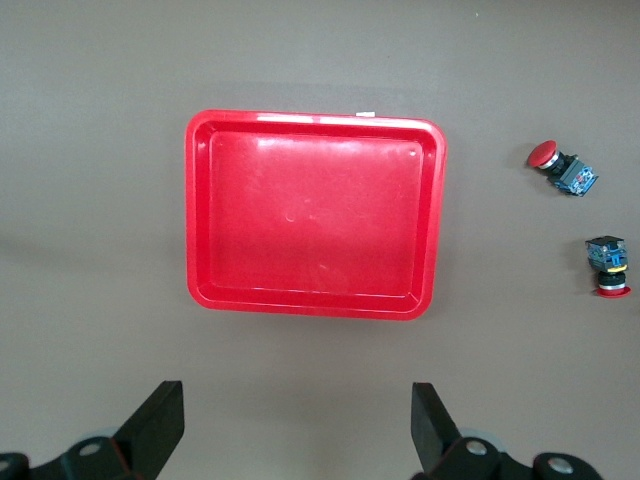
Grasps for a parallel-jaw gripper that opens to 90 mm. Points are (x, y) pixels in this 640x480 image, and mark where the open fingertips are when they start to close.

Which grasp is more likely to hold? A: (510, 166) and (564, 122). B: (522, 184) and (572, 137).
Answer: B

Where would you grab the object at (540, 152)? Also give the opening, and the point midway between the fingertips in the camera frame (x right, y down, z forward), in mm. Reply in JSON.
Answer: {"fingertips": [[545, 188], [578, 150]], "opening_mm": 61, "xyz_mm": [313, -98, 506]}

